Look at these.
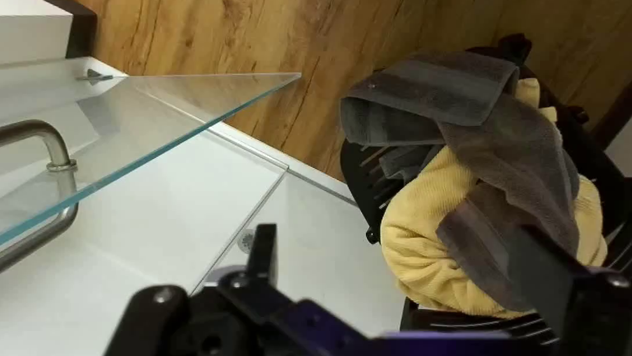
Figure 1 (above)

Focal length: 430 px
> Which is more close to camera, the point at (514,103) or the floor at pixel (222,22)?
the point at (514,103)
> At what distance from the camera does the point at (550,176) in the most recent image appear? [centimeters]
77.2 centimeters
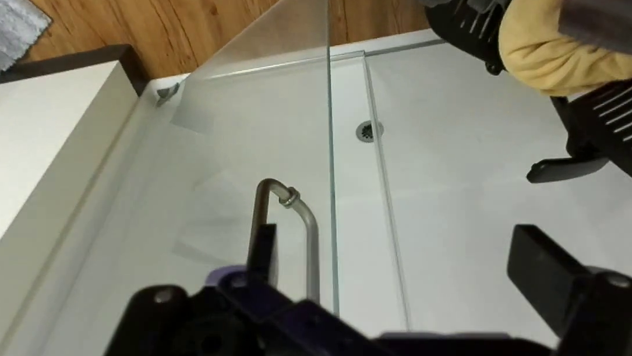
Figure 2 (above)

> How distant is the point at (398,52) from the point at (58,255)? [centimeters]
132.8 centimeters
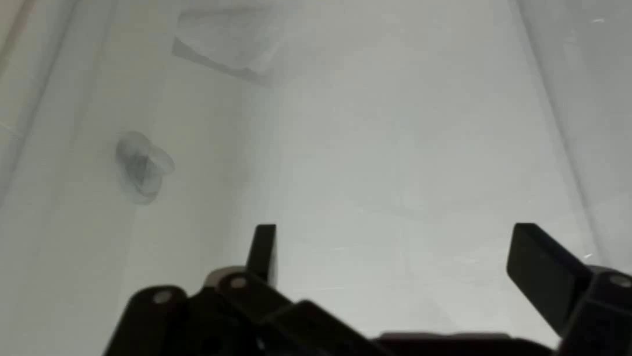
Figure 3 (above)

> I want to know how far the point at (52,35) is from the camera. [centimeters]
70.5 centimeters
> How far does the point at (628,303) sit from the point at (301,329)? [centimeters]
8.2 centimeters
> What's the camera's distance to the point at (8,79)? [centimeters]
64.6 centimeters
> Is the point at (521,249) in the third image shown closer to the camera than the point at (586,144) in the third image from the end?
yes
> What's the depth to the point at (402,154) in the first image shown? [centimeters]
93.0 centimeters
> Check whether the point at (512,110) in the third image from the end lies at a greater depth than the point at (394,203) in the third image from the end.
no
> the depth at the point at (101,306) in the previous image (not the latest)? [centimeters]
88.0 centimeters
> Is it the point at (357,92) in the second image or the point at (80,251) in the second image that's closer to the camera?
the point at (80,251) in the second image
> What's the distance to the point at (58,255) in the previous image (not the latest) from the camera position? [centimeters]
94.6 centimeters
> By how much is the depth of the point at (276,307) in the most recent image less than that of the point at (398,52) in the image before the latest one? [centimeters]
157.5 centimeters
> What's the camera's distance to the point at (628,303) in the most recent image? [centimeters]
10.4 centimeters
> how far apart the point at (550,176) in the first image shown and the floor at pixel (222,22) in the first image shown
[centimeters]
115.2 centimeters
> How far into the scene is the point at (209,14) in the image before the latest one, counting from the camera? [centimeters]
157.4 centimeters
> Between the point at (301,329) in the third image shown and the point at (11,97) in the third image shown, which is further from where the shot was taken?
the point at (11,97) in the third image shown
